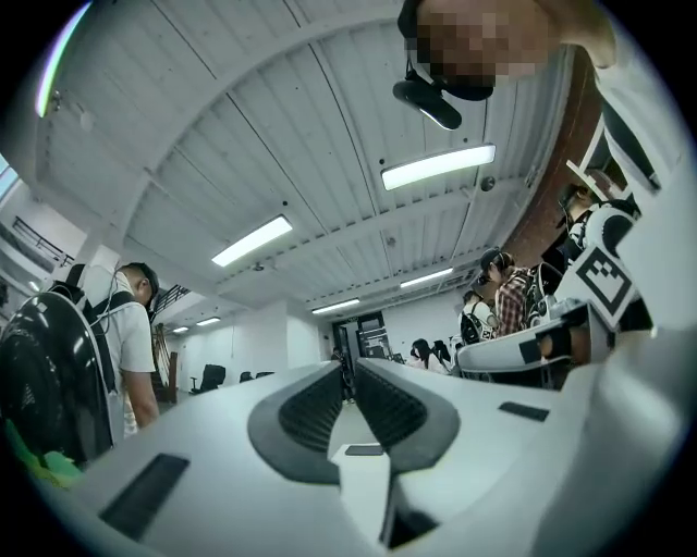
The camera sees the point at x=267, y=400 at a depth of 5.3 cm.
